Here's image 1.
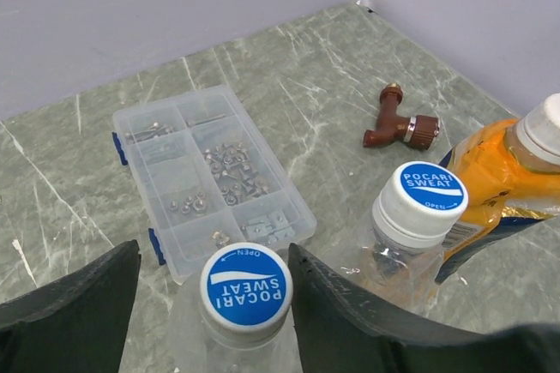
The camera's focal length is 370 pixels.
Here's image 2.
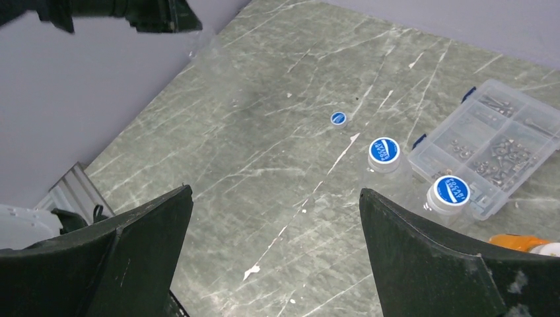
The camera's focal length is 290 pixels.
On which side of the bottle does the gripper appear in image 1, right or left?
left

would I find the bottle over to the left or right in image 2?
right

